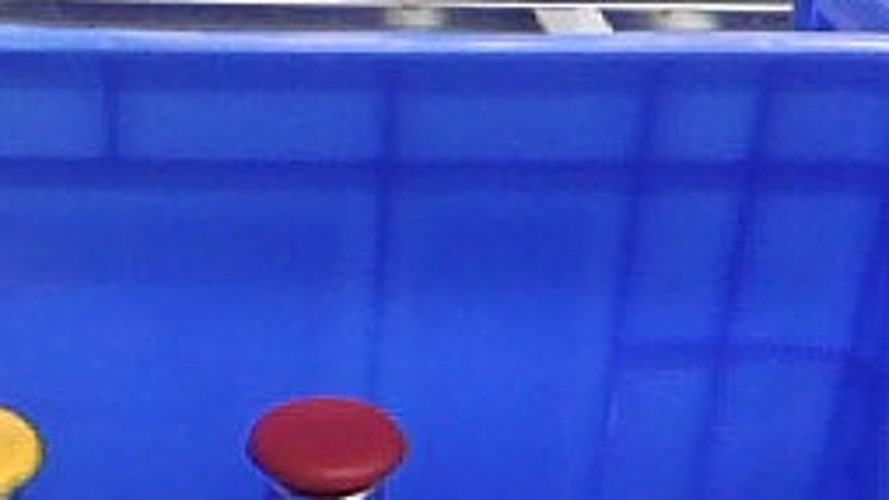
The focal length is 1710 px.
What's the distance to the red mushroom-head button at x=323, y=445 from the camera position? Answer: 40.7 cm.
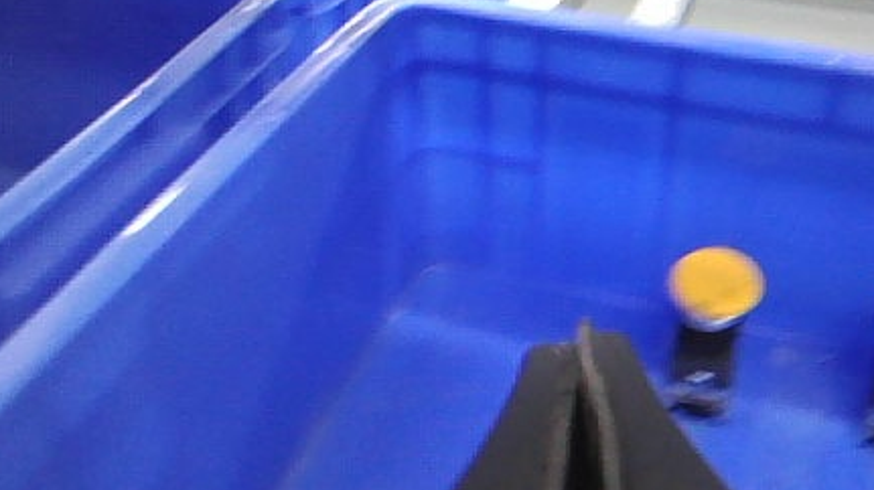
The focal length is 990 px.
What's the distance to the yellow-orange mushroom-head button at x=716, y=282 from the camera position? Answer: 42.1 cm.
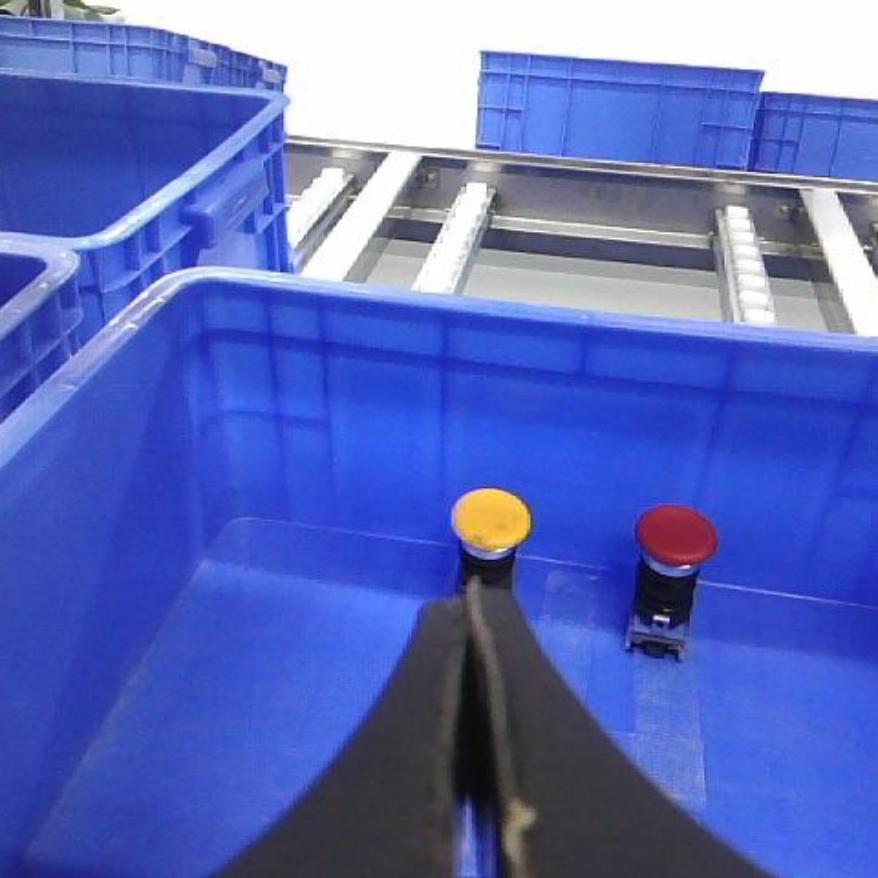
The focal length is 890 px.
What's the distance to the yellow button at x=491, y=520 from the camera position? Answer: 42.4 cm.
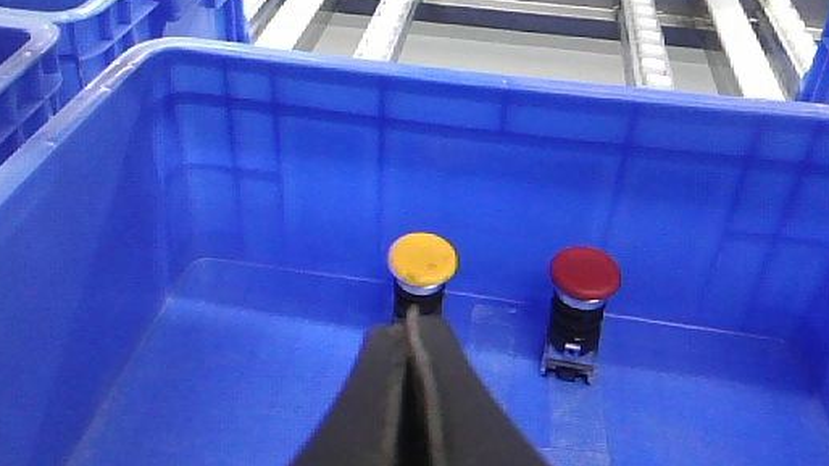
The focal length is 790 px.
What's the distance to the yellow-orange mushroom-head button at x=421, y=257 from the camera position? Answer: 42.5 cm.
